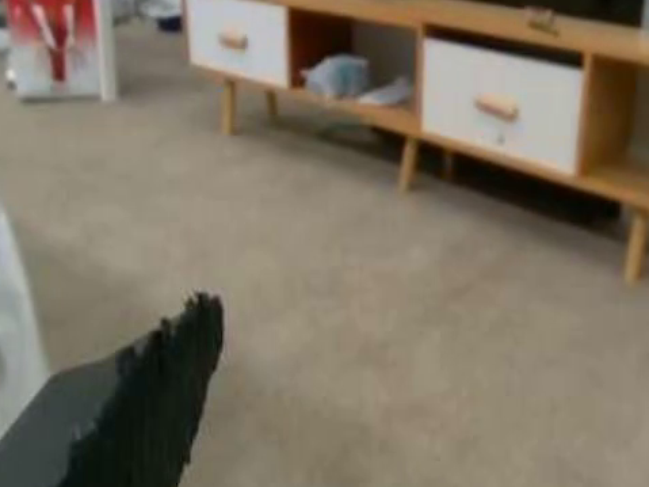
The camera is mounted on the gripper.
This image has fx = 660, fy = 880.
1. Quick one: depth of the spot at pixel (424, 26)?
1679 millimeters
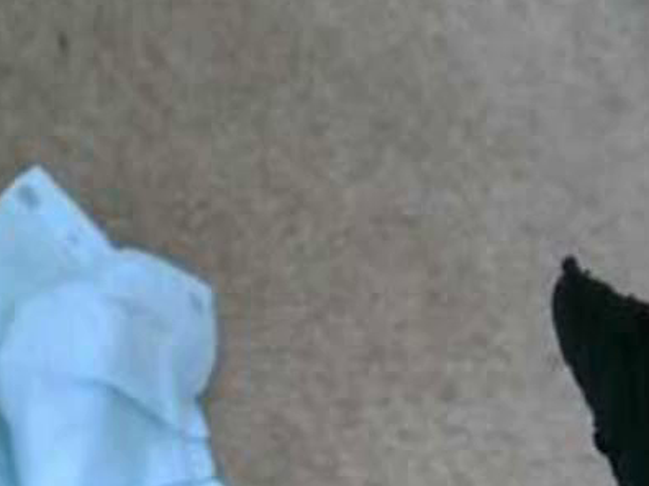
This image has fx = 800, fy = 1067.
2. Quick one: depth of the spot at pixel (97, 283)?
220 millimeters
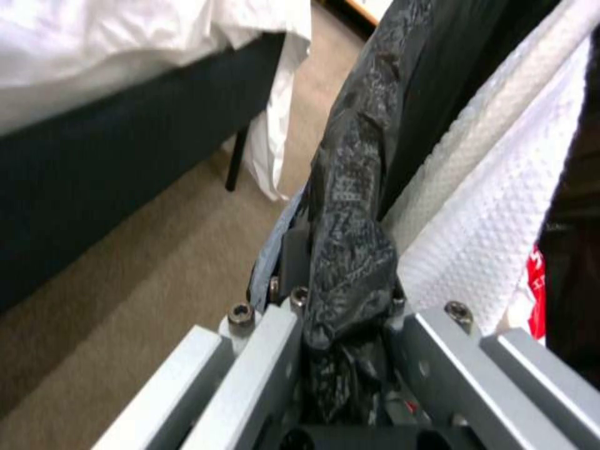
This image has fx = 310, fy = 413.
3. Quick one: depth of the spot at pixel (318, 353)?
85 millimeters
